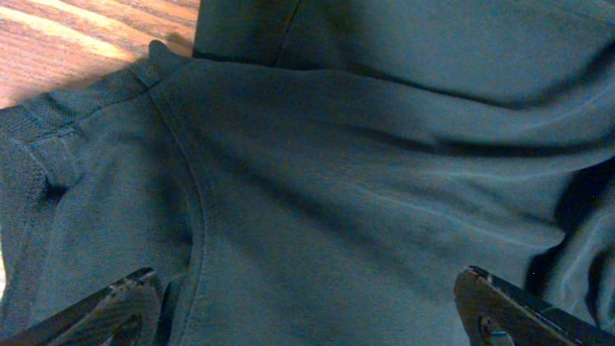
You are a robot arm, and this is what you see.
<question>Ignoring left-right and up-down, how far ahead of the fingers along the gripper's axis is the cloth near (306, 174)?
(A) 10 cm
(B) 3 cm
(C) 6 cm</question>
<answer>(A) 10 cm</answer>
